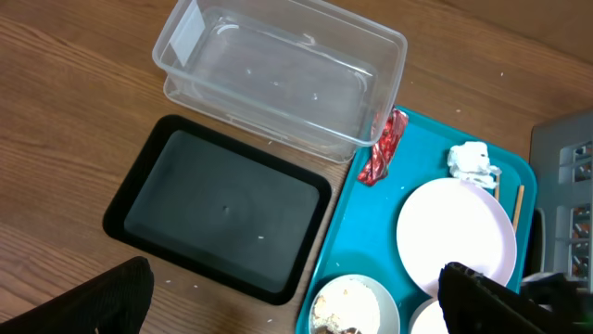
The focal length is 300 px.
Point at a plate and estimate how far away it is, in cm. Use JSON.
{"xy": [454, 223], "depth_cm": 47.2}
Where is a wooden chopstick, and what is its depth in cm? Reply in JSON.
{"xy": [522, 186], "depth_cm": 50.0}
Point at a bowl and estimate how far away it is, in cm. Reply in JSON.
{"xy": [387, 307], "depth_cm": 40.6}
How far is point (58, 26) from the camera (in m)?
0.479
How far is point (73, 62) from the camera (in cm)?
46.7
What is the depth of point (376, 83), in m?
0.506
